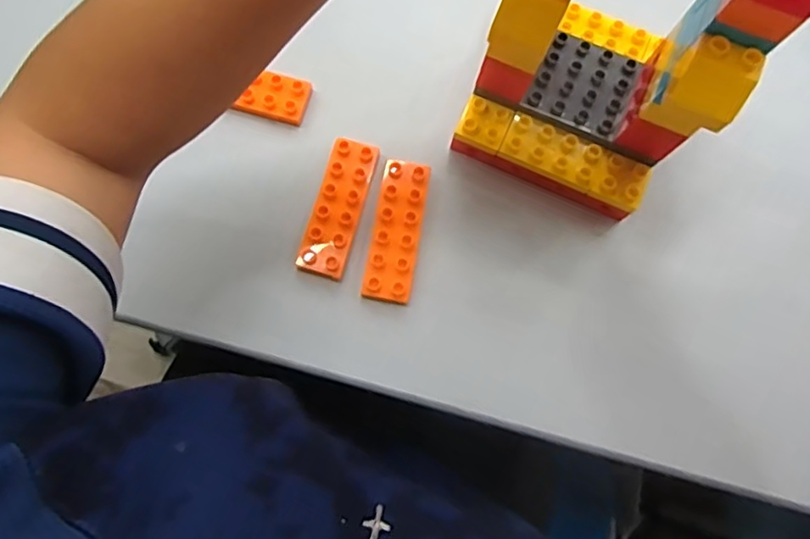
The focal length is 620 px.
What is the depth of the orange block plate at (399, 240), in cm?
41.8
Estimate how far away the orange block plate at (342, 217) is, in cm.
42.2
